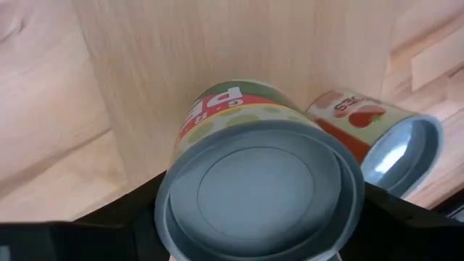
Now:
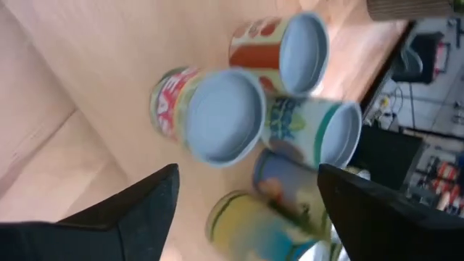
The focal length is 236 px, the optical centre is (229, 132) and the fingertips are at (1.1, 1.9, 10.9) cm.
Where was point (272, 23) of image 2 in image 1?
[369, 112]
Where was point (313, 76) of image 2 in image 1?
[399, 184]
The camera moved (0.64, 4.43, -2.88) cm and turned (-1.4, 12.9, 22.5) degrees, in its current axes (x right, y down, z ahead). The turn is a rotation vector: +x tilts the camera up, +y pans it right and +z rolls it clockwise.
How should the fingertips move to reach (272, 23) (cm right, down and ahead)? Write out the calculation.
Same point in image 1: (369, 112)
Lens distortion: small
Without the rotation = (369, 112) rotated by (1.4, -12.9, -22.5) degrees = (289, 71)
Parallax in y = 71 - 23 = 48 px
Pixels from centre = 71 - 132 = -61 px
Depth = (focal length * move down - pixels from centre * move ahead) / parallax = (236 * 4.43 - (-61) * (-2.88)) / 48 = (1045.48 - 175.68) / 48 = 869.8 / 48 = 18.1 cm
Right of the camera = (x - centre x) * depth / focal length = (272 - 229) * 18.1 / 236 = 3.3 cm
Down from the camera = (y - centre y) * depth / focal length = (23 - 132) * 18.1 / 236 = -8.4 cm
Offset = (right, down, depth) - fingertips = (3.3, -8.4, 18.1) - (1.1, 1.9, 10.9) = (2.2, -10.3, 7.2) cm
Between the fingers? no
